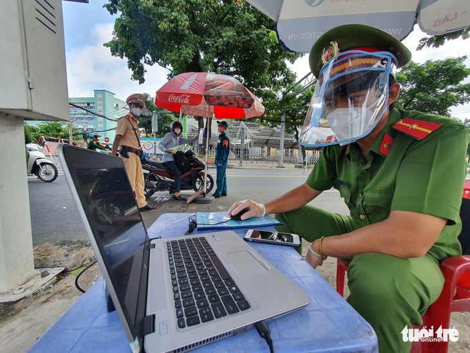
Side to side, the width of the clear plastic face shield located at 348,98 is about 8 in.
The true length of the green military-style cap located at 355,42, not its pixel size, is 10 in.
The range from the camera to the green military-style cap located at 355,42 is 28 in.
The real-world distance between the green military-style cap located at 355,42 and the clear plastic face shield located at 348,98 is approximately 6 in.
